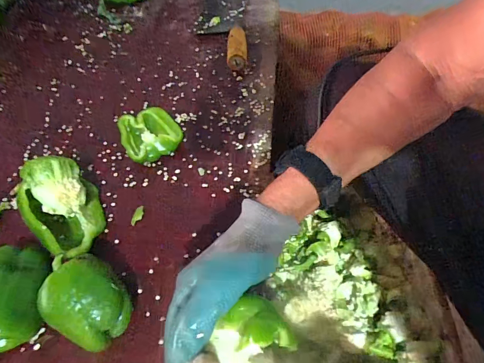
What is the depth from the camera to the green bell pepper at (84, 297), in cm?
33.1
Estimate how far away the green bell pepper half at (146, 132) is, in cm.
46.7
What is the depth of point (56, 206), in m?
0.351
